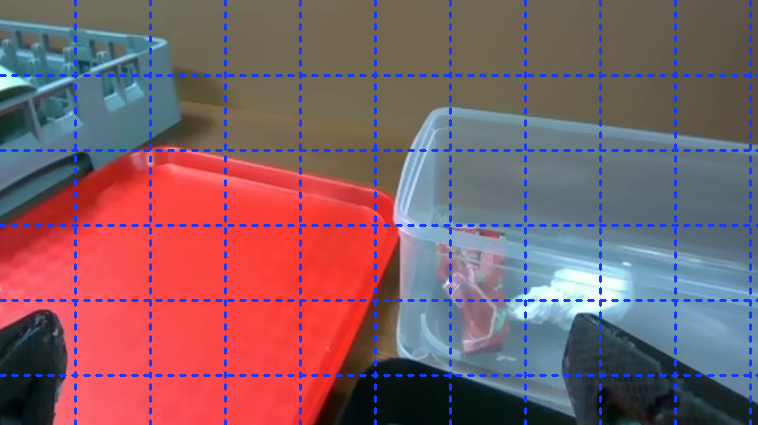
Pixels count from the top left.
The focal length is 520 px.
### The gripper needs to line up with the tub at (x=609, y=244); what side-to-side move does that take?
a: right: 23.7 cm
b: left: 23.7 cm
a: right: 23.7 cm

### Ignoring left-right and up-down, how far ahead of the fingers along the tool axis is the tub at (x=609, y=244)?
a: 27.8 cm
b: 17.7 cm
a: 27.8 cm

